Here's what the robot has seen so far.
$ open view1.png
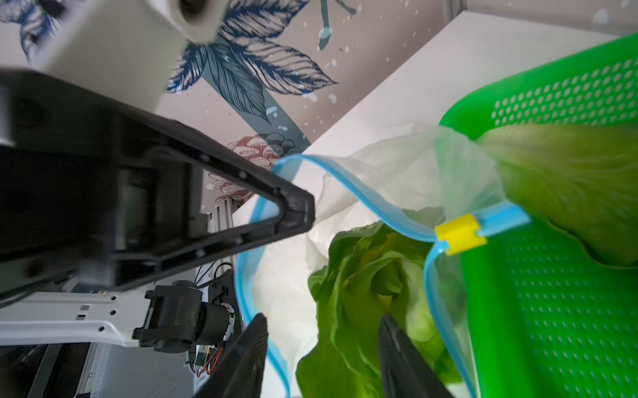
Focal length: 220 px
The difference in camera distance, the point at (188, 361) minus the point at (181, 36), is 0.33 metres.
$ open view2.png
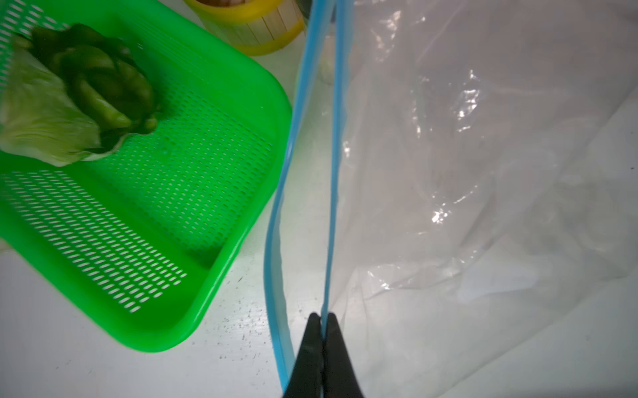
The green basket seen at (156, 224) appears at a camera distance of 0.31 metres.
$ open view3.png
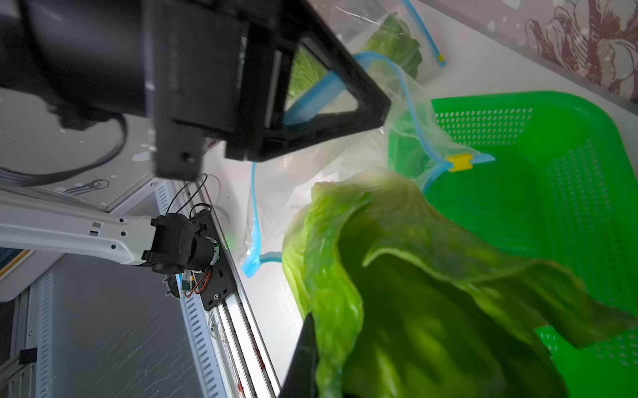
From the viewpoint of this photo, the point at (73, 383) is 0.46 metres away.
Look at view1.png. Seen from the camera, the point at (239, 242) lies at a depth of 0.09 metres.
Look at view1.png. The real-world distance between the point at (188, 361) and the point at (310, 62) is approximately 0.63 metres.
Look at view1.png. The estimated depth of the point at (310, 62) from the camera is 0.50 metres.
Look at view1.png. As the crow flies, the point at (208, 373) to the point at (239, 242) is 0.43 metres.
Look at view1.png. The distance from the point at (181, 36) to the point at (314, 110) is 0.49 metres.
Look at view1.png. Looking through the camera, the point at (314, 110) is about 0.58 metres away.
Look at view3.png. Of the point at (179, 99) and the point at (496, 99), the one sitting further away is the point at (496, 99).
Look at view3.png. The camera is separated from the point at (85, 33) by 0.07 metres.
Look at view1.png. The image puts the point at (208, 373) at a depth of 0.39 metres.
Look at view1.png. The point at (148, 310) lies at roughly 0.32 metres from the camera.
